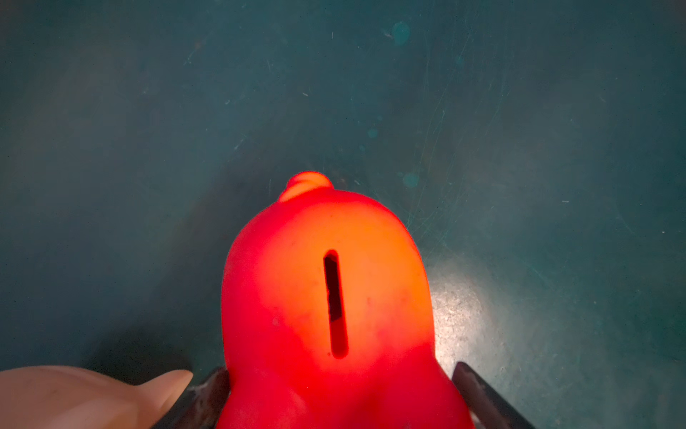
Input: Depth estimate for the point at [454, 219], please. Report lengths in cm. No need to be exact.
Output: 19 centimetres.
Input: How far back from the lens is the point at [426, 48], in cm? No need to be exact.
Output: It's about 20 centimetres away.
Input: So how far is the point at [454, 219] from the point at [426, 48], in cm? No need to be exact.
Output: Close to 13 centimetres.
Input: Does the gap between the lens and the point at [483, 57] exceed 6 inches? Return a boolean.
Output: True
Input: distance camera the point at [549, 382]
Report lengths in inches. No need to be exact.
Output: About 7 inches.
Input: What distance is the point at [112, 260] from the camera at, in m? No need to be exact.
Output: Somewhere near 0.16 metres.
